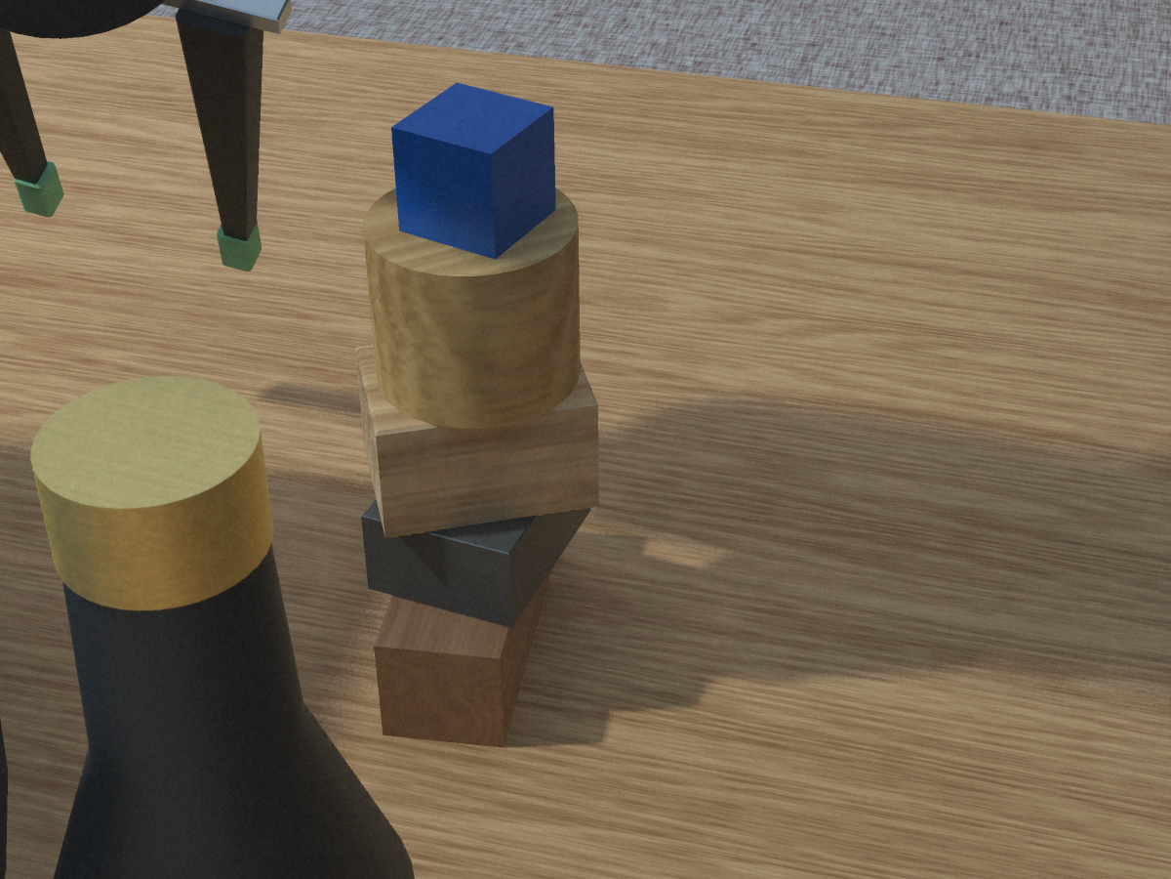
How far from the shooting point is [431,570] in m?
0.516

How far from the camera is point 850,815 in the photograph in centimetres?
50.5

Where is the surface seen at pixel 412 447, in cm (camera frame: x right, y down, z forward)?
(-4.5, 0.2, 49.0)

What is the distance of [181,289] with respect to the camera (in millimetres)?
727

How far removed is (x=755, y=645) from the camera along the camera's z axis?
56.0 cm

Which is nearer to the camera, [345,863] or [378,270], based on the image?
[345,863]

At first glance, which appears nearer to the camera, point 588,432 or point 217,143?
point 588,432

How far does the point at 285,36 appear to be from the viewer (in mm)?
917

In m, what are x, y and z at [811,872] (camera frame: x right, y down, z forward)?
(0.058, 0.112, 0.489)

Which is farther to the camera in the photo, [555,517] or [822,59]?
[822,59]

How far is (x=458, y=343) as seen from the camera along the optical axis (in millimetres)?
471

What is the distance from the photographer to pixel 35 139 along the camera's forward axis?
58.0 cm

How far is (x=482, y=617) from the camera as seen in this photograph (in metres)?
0.518

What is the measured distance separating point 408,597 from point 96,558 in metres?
0.282

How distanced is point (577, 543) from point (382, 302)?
148 mm

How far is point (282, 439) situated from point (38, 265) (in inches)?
6.38

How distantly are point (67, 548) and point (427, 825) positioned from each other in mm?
272
